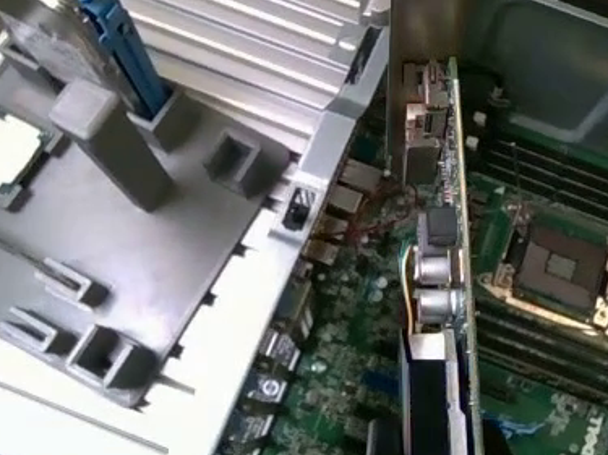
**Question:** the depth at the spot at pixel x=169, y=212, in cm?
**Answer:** 46.6 centimeters.

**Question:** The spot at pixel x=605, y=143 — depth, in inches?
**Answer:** 16.9 inches.

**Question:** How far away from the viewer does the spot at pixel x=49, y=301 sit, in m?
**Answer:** 0.451 meters.

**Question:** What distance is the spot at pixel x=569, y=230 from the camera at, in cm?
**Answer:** 42.9 centimeters.

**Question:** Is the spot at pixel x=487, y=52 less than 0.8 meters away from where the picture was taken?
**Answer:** Yes.

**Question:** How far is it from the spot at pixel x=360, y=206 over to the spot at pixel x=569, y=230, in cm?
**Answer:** 14.9 centimeters.

